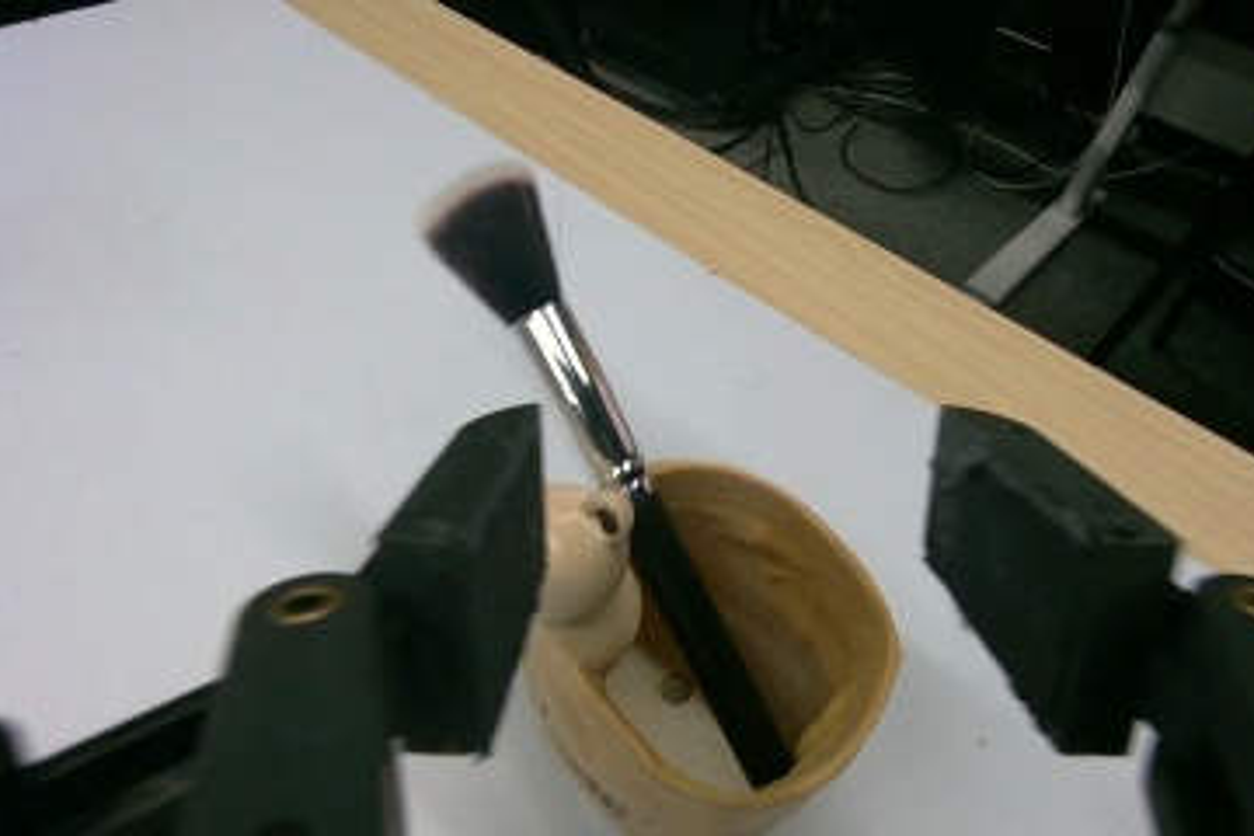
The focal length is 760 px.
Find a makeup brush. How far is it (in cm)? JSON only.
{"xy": [482, 231], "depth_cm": 15.6}
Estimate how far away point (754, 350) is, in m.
0.313
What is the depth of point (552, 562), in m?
0.136
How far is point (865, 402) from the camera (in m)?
0.300
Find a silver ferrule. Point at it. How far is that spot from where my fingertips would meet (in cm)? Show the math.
Where the fingertips would meet: pixel (733, 475), depth ≈ 11.2 cm
Silver ferrule: pixel (555, 339), depth ≈ 16.0 cm
Forward = object depth − fingertip depth = 16.0 − 11.2 = 4.8 cm
Right of the fingertips ≈ -3.4 cm
Down from the fingertips ≈ -2.5 cm
Distance = √(forward² + right² + down²) = √(4.8² + (-3.4)² + (-2.5)²) = 6.4 cm
